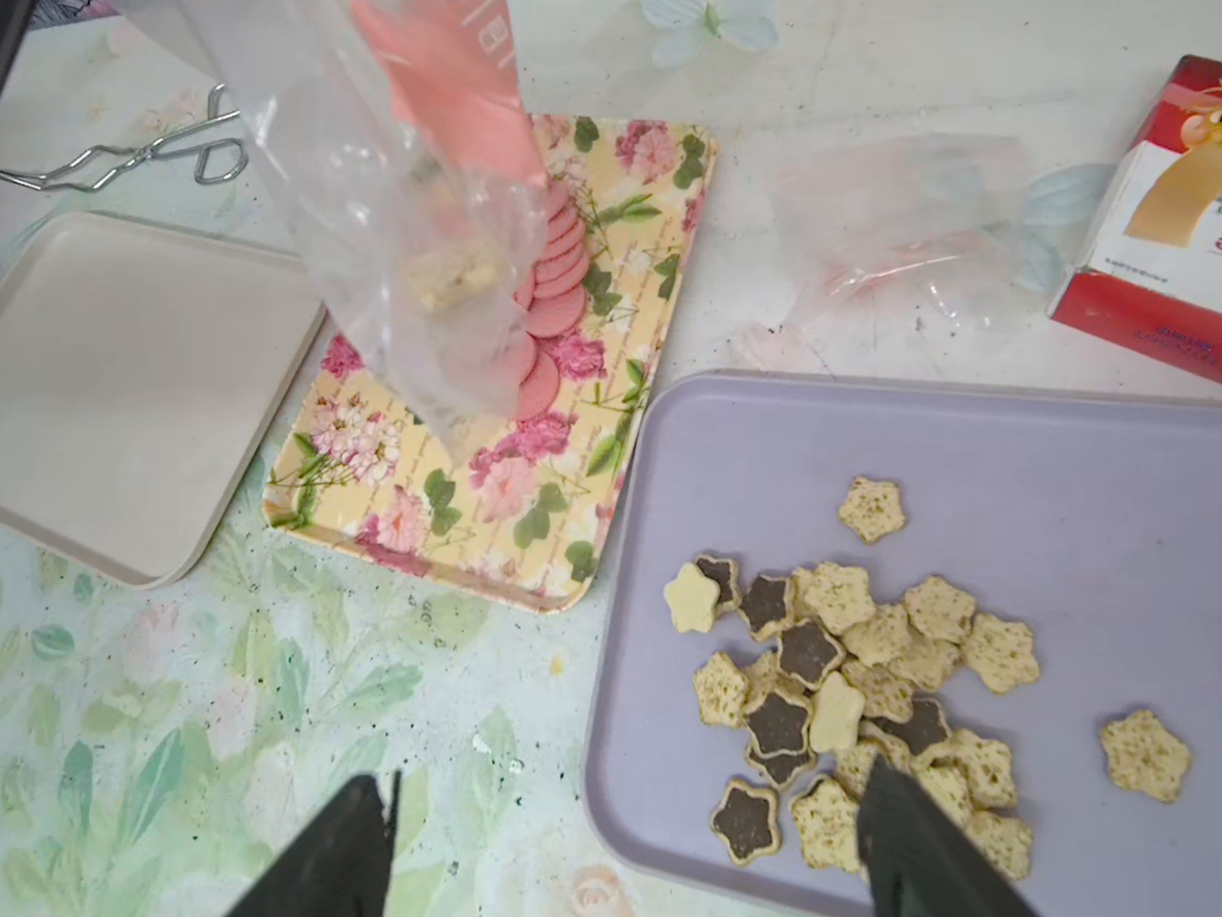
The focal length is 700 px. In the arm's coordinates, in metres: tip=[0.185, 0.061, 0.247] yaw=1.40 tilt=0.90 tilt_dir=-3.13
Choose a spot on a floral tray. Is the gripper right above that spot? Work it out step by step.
Floral tray: at (497, 521)
Going straight down, the gripper lands at: (756, 759)
Offset right in the picture ≈ -0.131 m
Offset up in the picture ≈ 0.108 m
Picture right, in the arm's axes = (cos(yaw), sin(yaw)) = (cos(1.40), sin(1.40)) = (0.170, 0.985)
Picture up, in the arm's axes = (-sin(yaw), cos(yaw)) = (-0.985, 0.170)
Move = offset right × picture right + offset up × picture up = -0.131 × (0.170, 0.985) + 0.108 × (-0.985, 0.170) = (-0.129, -0.111) m
Target = tip + move = (0.185, 0.061) + (-0.129, -0.111) = (0.056, -0.050) m
Length of the move = √((-0.129)² + (-0.111)²) = 0.170 m
Lined up (within 0.02 m)? 0.170 ≥ 0.02, so no
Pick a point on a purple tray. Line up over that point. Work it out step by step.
Purple tray: at (1160, 529)
Going straight down, the gripper lands at: (756, 759)
Offset right in the picture ≈ 0.183 m
Offset up in the picture ≈ 0.087 m
Picture right, in the arm's axes = (cos(yaw), sin(yaw)) = (cos(1.40), sin(1.40)) = (0.170, 0.985)
Picture up, in the arm's axes = (-sin(yaw), cos(yaw)) = (-0.985, 0.170)
Move = offset right × picture right + offset up × picture up = 0.183 × (0.170, 0.985) + 0.087 × (-0.985, 0.170) = (-0.055, 0.195) m
Target = tip + move = (0.185, 0.061) + (-0.055, 0.195) = (0.130, 0.256) m
Length of the move = √((-0.055)² + 0.195²) = 0.203 m
Lined up before moving (within 0.02 m)? 0.203 ≥ 0.02, so no
